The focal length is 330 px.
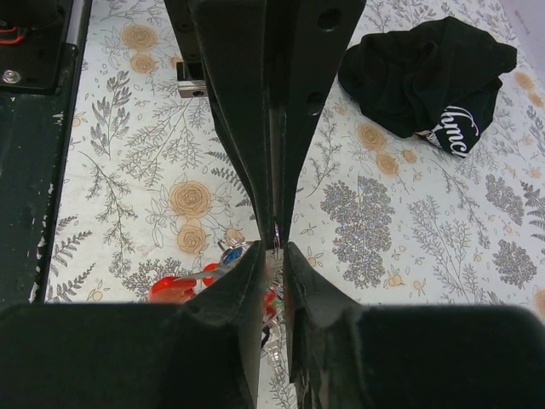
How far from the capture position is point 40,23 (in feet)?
1.12

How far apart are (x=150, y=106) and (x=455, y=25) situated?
43.1 cm

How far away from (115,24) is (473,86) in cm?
44.3

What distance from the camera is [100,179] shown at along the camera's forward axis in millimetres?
311

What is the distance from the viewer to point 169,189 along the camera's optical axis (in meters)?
0.32

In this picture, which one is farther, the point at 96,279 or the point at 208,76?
the point at 96,279

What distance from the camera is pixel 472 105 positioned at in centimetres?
42.2

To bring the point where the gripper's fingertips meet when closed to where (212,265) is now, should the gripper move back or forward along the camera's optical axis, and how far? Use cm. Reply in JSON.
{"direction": "forward", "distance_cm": 14.9}

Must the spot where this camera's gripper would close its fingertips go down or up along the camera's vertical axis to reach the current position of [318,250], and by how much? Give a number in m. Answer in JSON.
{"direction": "down", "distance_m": 0.024}

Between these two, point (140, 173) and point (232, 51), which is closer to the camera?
point (232, 51)

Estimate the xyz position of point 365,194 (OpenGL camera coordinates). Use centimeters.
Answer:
(10.3, 1.6, -38.1)

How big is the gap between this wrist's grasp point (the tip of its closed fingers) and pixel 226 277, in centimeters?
5.1

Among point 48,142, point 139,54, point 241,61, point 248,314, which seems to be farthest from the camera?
point 139,54

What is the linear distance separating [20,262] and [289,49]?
0.919 feet

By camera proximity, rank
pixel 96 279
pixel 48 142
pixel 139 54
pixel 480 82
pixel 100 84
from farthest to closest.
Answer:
pixel 480 82
pixel 139 54
pixel 100 84
pixel 48 142
pixel 96 279

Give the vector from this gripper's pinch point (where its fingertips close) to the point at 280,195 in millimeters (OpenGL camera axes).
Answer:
(3, 24, -3)

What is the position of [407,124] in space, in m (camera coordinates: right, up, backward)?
(0.162, 0.102, -0.407)

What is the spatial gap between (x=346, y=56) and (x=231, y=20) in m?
0.38

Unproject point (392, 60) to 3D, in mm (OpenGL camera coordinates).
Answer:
(152, 190, -427)

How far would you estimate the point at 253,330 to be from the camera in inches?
3.83

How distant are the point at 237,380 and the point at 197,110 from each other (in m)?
0.34

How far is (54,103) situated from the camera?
0.33 m

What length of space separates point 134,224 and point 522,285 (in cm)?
43.4

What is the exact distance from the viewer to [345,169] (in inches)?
15.26

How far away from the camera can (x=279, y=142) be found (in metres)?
0.14

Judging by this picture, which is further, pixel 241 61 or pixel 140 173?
pixel 140 173

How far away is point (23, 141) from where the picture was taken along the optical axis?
304 mm
